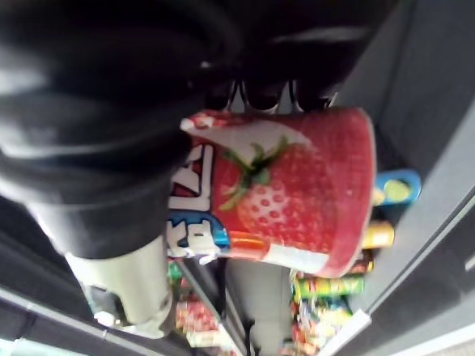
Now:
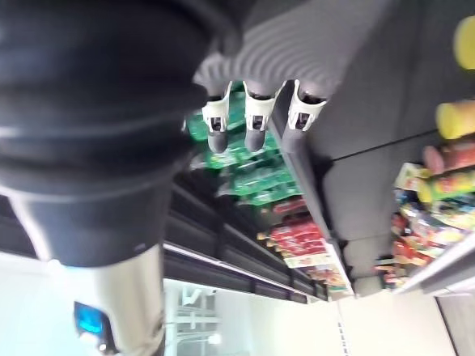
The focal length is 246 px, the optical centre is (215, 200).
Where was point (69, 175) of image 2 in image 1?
on the gripper
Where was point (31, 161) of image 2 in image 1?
on the gripper
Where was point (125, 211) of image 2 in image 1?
on the gripper
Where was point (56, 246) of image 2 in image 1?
on the gripper
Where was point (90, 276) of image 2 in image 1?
on the gripper
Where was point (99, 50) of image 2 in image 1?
on the gripper
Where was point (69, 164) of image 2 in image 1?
on the gripper
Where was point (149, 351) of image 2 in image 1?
on the gripper
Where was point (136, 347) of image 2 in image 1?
on the gripper
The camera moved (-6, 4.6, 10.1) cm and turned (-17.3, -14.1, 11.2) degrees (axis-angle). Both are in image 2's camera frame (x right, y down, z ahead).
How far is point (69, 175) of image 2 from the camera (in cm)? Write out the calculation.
In image 1: it moves with the camera, so can't triangulate
Depth by eye ≈ 5.7 cm
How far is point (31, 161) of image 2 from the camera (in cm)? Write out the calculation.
In image 1: it moves with the camera, so can't triangulate
Depth by eye ≈ 5.6 cm
